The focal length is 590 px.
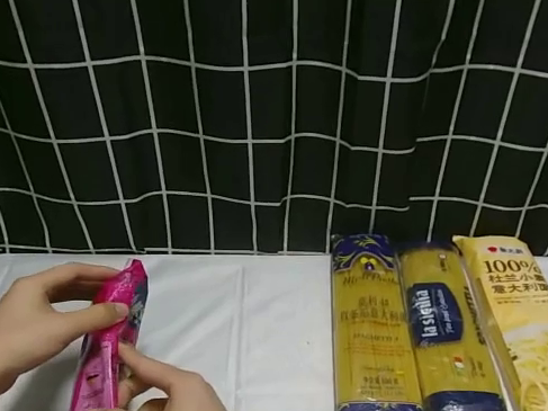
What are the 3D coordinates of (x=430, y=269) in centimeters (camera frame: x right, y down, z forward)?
(17.8, 8.0, 65.6)

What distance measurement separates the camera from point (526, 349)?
552 mm

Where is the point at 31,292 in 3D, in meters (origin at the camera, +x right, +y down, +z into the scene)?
(-0.186, 0.074, 0.449)

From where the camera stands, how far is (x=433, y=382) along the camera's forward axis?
1.736 ft

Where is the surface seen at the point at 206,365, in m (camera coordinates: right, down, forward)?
(-0.068, 0.178, 0.574)

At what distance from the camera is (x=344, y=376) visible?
0.539 metres

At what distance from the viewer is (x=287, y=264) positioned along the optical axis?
0.715 metres

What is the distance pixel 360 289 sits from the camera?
0.621 m

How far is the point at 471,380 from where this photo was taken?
1.704ft

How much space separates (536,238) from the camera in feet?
2.319

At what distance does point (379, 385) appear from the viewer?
0.520 m

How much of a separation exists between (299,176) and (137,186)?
0.603 ft

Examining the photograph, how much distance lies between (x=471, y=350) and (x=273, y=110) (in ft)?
1.092

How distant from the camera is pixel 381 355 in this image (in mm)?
550

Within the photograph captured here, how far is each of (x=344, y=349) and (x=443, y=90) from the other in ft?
1.025

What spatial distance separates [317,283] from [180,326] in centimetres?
16.9

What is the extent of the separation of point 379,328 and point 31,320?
326 mm
